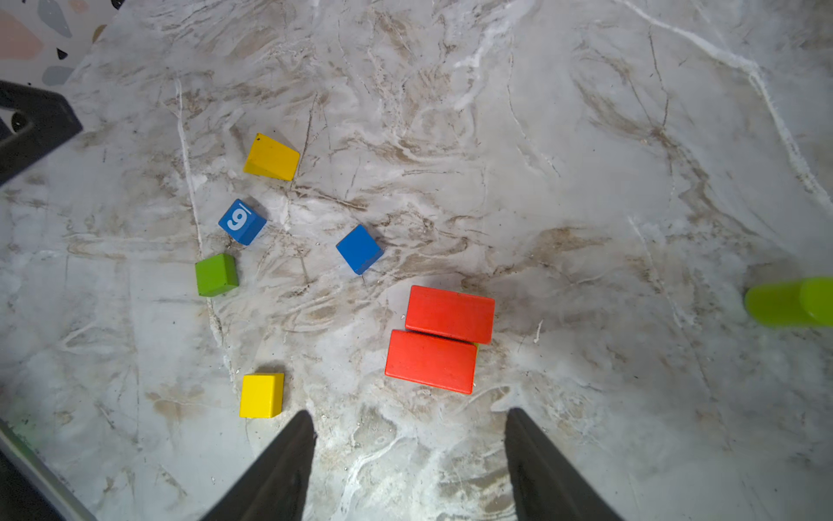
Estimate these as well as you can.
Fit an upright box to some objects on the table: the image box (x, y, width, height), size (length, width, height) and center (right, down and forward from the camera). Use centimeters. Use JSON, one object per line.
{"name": "green cube", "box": [195, 254, 44, 43], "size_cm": [3.2, 3.2, 1.5], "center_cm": [-18.6, 1.4, 27.1]}
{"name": "blue cube", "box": [219, 199, 47, 47], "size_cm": [3.2, 3.0, 1.5], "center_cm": [-16.6, -3.4, 27.9]}
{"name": "yellow block", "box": [243, 133, 57, 48], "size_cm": [4.6, 3.2, 2.7], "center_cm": [-14.5, -9.4, 28.4]}

